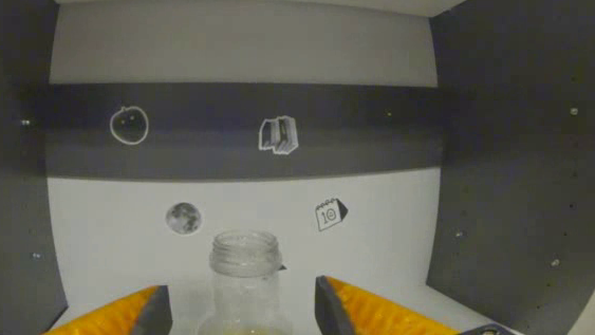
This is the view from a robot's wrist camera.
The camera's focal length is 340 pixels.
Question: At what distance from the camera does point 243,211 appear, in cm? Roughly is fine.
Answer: Depth: 38 cm.

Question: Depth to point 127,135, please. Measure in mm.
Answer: Close to 337 mm.

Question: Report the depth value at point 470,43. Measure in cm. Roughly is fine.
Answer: Roughly 36 cm.

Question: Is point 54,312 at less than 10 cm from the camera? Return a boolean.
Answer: False

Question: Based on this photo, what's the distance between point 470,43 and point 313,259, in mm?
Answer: Around 363 mm, point to point.

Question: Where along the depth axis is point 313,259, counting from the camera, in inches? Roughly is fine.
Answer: Approximately 16 in.

